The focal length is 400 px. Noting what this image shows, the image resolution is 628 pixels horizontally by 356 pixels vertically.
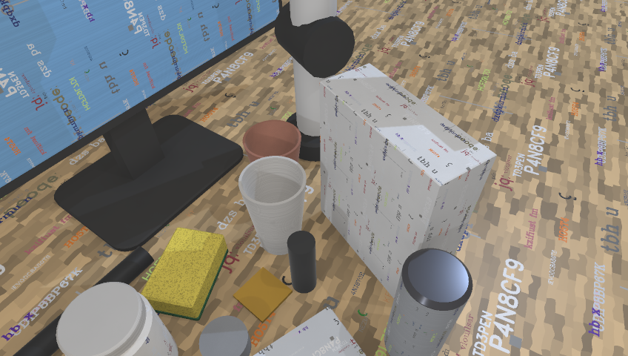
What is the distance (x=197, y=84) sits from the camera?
72.7 centimetres

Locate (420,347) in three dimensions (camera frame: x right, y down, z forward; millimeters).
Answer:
(90, 144, 342)

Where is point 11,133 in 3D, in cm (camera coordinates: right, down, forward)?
(-29.3, -4.3, 38.9)

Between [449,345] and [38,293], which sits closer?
[449,345]

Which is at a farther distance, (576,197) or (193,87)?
(193,87)

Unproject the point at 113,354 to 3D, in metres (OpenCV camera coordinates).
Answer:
(-0.151, 0.133, 0.302)

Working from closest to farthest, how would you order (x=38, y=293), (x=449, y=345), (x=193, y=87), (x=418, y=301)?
(x=418, y=301) → (x=449, y=345) → (x=38, y=293) → (x=193, y=87)

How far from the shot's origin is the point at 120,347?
303 millimetres

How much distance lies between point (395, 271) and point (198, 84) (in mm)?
509

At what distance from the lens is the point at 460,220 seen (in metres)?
0.35

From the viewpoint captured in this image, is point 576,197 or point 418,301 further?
point 576,197

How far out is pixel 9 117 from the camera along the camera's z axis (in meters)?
0.38

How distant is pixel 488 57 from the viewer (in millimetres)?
772

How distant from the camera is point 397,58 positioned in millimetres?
777

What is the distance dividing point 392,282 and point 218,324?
0.18 m

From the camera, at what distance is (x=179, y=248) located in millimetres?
446

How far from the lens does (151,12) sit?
459 mm

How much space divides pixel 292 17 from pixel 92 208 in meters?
0.35

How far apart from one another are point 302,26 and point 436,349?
357 millimetres

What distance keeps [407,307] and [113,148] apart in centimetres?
41.4

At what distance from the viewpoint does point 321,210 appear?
51.8cm

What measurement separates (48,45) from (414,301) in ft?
1.32

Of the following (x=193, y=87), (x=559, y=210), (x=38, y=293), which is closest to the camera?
(x=38, y=293)
